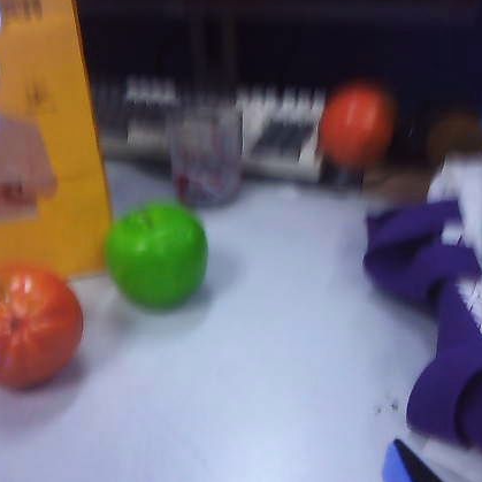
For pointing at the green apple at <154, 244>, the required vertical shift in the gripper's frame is down.
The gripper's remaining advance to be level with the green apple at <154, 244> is 25 centimetres.
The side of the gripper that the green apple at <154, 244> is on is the left.
